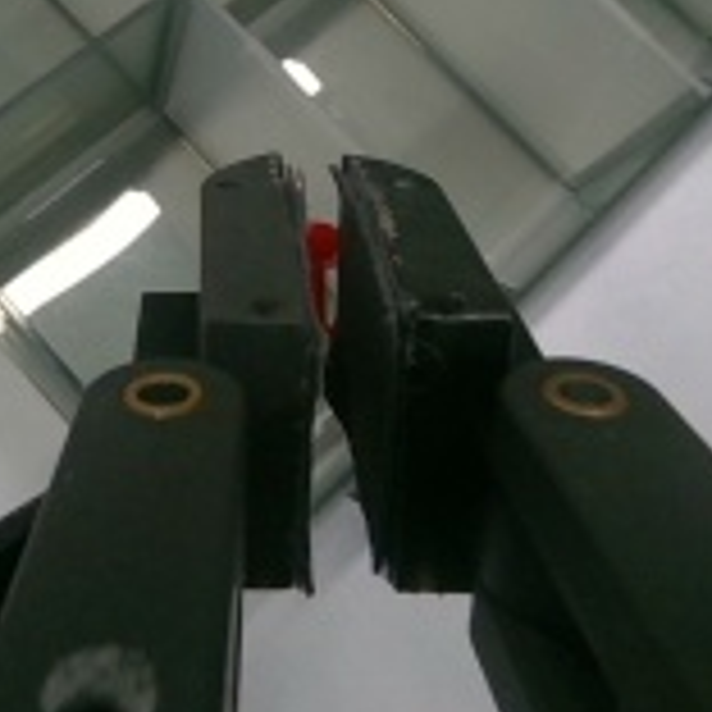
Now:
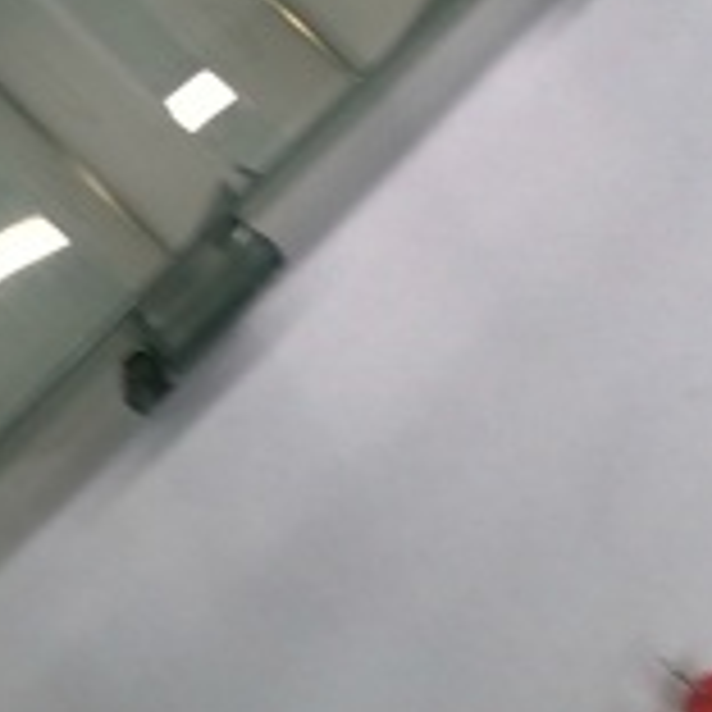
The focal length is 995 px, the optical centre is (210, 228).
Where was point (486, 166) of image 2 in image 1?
[676, 270]
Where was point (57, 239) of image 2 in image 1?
hidden
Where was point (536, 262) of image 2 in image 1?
out of view
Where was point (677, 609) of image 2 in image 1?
out of view
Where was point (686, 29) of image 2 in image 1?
out of view
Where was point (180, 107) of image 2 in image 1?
hidden
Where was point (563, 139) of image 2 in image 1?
out of view
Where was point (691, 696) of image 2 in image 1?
out of view
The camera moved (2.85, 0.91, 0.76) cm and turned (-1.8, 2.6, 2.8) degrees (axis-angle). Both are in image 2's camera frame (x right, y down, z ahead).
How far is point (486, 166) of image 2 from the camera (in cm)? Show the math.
Match in image 1: (676, 270)
Lens distortion: small
With the camera's turn undone = (676, 270) rotated by (1.8, -2.6, -2.8) degrees = (623, 217)
Disparity in x = 623 − 486 = 137 px
Pixels from centre = 623 − 210 = 413 px
Depth = (focal length × move right − pixels from centre × move ahead) ÷ disparity = (995 × 2.85 − 413 × 0.76) ÷ 137 = (2835.75 − 313.88) ÷ 137 = 2521.87 ÷ 137 = 18.4 cm
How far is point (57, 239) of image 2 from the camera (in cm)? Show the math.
Match in image 1: hidden, so can't triangulate
Depth by eye ≈ 16.2 cm
